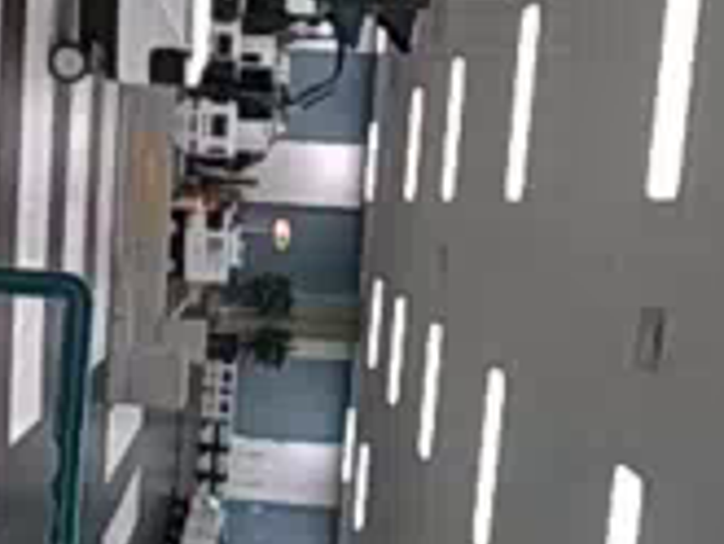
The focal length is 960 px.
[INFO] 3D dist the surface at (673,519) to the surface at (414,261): 6.53 m
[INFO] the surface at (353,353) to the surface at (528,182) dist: 7.06 m
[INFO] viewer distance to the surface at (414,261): 10.31 m
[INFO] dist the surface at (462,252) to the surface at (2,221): 4.98 m
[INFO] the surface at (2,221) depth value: 3.60 m
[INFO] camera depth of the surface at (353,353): 13.07 m
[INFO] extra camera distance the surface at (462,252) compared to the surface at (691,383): 4.19 m
